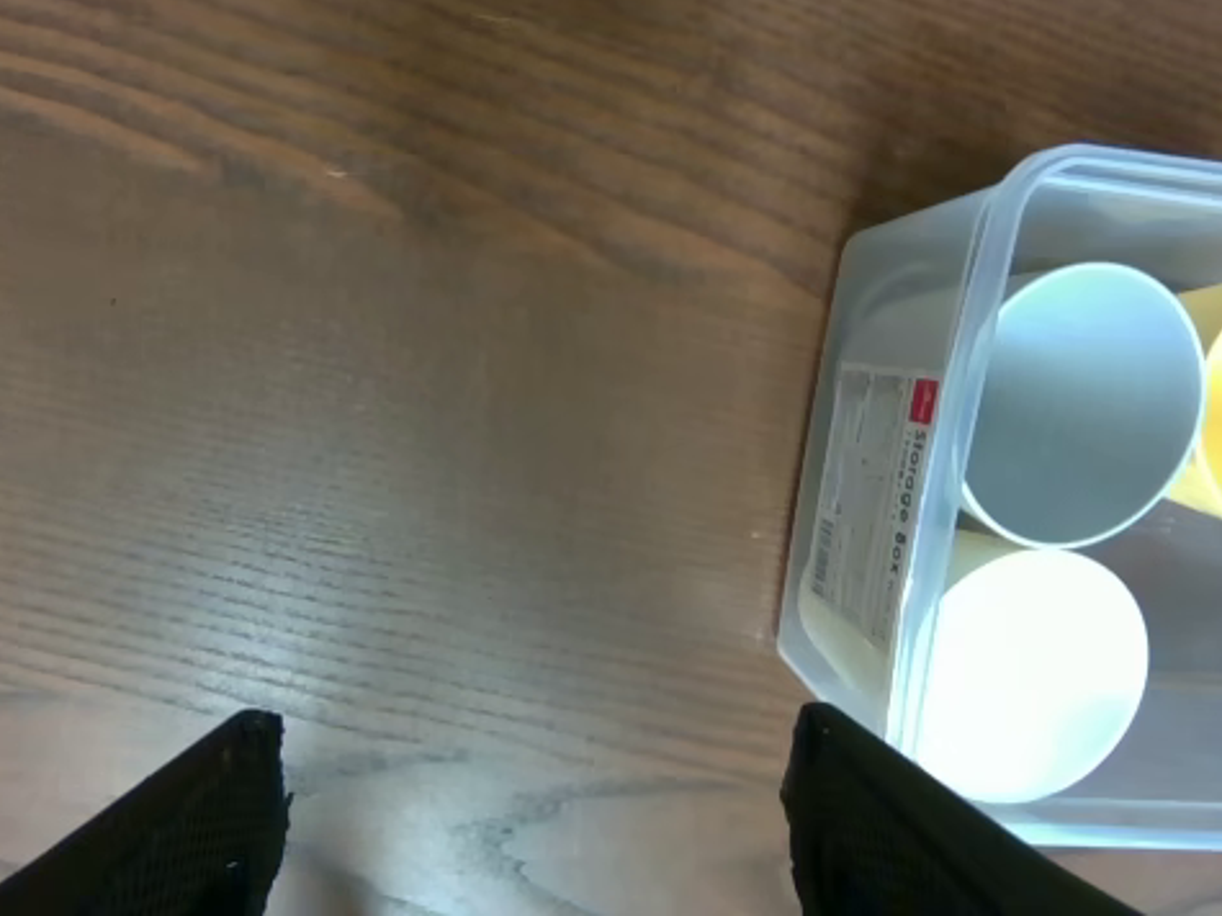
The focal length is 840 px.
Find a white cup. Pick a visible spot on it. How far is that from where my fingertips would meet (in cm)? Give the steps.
Where the fingertips would meet: pixel (510, 750), depth ~ 9.5 cm
White cup: pixel (1092, 397), depth ~ 24.7 cm
Forward = object depth - fingertip depth = 24.7 - 9.5 = 15.2 cm
Right of the fingertips ~ 17.1 cm
Down from the fingertips ~ -5.1 cm
Distance = sqrt(forward**2 + right**2 + down**2) = sqrt(15.2**2 + 17.1**2 + (-5.1)**2) = 23.4 cm
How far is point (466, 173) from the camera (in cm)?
27.6
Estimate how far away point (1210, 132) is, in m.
0.311
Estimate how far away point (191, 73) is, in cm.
26.0
